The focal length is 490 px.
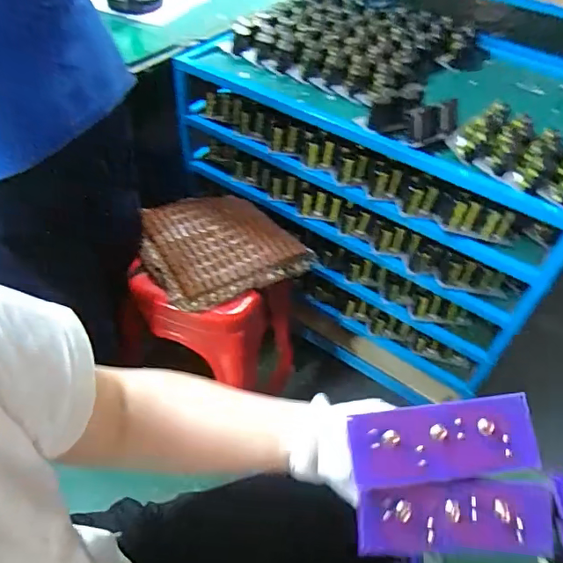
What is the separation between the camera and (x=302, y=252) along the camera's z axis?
3.380ft

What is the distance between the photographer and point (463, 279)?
0.995 m

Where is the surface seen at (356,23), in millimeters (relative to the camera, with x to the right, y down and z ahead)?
(171, -586, 1162)

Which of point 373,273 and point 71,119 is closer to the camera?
point 71,119

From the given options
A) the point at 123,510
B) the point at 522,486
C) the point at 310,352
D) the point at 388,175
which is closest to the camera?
the point at 522,486

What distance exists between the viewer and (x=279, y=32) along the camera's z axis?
1.110 meters

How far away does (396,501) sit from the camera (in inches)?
14.20

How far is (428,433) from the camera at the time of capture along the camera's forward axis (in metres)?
0.359

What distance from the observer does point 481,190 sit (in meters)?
0.841

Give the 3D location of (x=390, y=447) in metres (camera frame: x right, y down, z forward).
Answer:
(0.080, 0.123, 0.357)

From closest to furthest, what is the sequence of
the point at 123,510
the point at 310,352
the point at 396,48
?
the point at 123,510 → the point at 396,48 → the point at 310,352

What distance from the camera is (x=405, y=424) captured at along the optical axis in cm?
36.0

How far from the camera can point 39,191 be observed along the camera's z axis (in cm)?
96.8

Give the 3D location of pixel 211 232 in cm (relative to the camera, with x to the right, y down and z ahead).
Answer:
(-14.8, -10.2, 104.8)

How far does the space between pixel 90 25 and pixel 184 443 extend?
58.4 cm

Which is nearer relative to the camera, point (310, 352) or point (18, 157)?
point (18, 157)

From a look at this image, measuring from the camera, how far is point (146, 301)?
97.5 cm

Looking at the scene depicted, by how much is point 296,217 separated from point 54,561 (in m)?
0.908

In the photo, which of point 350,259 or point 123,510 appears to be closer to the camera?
point 123,510

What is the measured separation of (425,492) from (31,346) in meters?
0.298

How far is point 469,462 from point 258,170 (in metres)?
0.910

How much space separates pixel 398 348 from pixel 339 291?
0.201 meters

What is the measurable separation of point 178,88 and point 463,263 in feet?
2.405
